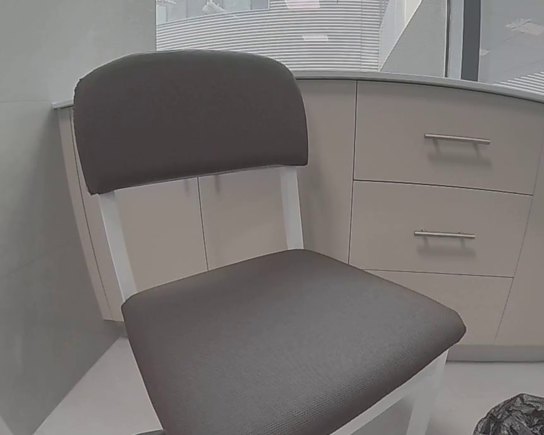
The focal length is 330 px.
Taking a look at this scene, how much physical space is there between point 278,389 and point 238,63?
1.639 feet

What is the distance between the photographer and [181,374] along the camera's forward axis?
287mm

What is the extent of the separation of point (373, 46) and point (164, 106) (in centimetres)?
92.0

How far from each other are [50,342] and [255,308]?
730 mm

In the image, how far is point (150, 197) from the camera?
0.842 m

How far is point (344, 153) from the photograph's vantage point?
2.381 feet

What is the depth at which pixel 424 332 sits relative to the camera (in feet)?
1.091

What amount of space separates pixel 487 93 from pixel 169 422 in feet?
2.669

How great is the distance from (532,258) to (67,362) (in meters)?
1.336

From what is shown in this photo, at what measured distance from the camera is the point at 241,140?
0.554 meters

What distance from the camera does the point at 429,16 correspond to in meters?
1.019

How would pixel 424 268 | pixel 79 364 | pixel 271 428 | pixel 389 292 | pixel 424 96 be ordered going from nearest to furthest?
pixel 271 428 → pixel 389 292 → pixel 424 96 → pixel 424 268 → pixel 79 364

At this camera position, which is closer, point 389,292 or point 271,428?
point 271,428

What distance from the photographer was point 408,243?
2.455 ft

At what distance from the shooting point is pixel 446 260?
0.740m

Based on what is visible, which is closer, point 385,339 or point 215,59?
point 385,339

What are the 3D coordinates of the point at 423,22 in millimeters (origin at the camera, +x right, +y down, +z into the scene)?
(511, -723, 1029)

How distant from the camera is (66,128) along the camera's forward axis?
2.743 ft

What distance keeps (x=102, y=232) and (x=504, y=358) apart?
1.313 metres

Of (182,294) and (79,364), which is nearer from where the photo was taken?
(182,294)

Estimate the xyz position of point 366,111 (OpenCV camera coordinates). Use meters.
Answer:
(0.200, -0.236, 0.690)

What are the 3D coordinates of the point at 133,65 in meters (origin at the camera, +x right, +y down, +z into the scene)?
(-0.204, -0.226, 0.455)

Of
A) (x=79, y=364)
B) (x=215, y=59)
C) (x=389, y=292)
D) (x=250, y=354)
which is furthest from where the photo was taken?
(x=79, y=364)
